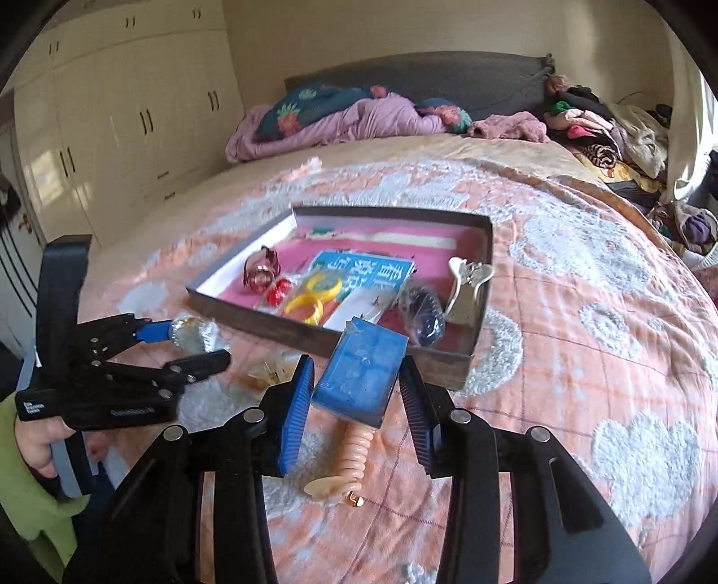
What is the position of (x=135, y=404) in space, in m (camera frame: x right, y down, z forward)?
(-0.121, 0.060, 0.105)

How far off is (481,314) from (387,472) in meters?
0.126

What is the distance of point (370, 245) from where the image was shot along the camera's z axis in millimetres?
350

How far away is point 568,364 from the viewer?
16.0 centimetres

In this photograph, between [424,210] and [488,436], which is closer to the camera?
[488,436]

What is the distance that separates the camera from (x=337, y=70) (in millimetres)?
1681

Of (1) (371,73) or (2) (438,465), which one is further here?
(1) (371,73)

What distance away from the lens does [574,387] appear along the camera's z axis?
0.475 ft

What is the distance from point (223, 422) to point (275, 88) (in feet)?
9.539

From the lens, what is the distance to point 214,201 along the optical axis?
78.0 cm

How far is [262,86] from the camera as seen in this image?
81.75 inches

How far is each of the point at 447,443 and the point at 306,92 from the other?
1.772m

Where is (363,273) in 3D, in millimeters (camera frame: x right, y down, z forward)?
(7, -23, 299)

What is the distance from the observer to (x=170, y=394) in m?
0.122

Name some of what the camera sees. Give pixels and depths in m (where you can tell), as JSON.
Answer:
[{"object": "peach coil tie", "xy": [352, 458]}, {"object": "small blue box", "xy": [364, 373], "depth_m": 0.110}]

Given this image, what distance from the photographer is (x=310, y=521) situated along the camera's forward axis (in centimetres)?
12.3

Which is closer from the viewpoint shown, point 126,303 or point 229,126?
point 126,303

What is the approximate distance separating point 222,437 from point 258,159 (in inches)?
69.40
